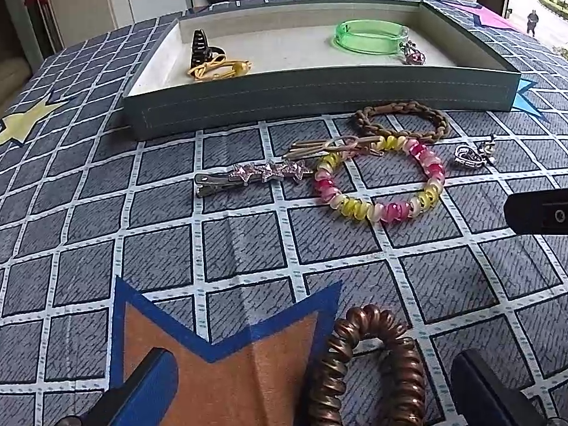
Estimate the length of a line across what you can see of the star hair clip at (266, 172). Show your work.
Real size ≈ 6.1 cm
Endpoints: (195, 184), (306, 166)
Size in pixels = √((306 - 195)² + (184 - 166)²) = 112 px
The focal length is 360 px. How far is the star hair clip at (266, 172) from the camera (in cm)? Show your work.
Depth = focal length × real size / size in pixels = 360 × 6.1 / 112 = 19.6 cm
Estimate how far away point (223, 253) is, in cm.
16.1
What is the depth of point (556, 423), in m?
0.064
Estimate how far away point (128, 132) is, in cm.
22.9
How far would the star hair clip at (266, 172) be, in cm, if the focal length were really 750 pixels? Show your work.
Depth = focal length × real size / size in pixels = 750 × 6.1 / 112 = 40.8 cm
